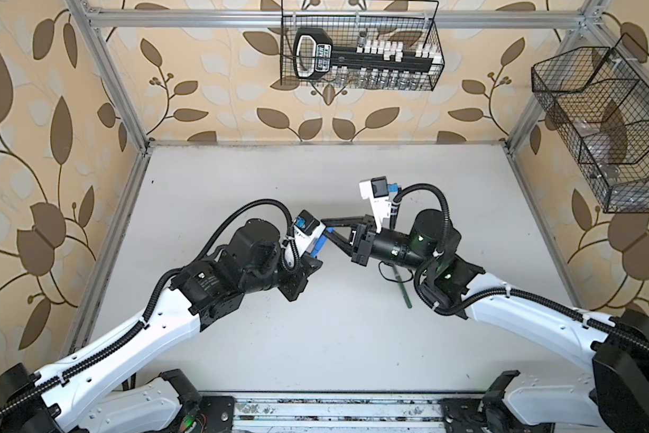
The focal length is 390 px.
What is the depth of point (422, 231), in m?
0.589
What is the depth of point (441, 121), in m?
1.190
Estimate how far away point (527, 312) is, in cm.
51.4
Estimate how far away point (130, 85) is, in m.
1.100
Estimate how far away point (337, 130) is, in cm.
122.2
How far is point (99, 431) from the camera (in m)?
0.490
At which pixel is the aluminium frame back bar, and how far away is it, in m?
(403, 18), 0.915 m
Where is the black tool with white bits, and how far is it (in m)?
(385, 52), 0.832 m
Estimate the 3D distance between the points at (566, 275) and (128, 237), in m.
1.136
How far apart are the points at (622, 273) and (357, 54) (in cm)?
74.3
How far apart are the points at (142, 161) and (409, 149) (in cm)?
84.5
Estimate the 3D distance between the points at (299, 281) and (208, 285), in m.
0.163
